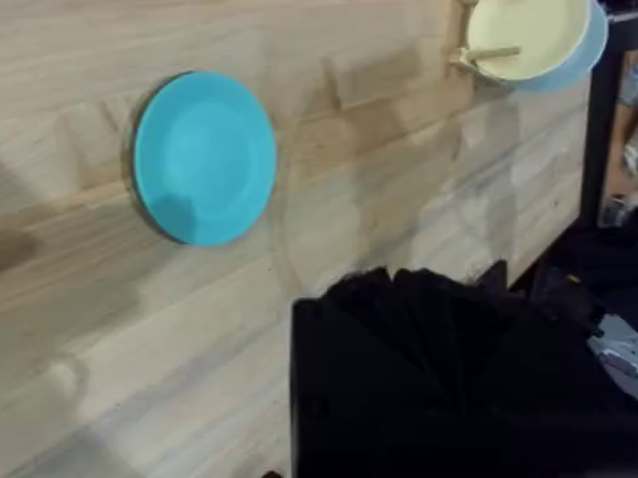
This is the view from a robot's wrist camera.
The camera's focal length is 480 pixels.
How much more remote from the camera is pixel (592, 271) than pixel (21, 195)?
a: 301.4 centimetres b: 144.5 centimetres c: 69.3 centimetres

b

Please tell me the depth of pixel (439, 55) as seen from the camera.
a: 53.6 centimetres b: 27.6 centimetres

a

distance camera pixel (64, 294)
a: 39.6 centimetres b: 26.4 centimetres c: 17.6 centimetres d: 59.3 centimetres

b

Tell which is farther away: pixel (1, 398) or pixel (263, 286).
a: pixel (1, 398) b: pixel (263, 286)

b

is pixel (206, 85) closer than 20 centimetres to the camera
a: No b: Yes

a

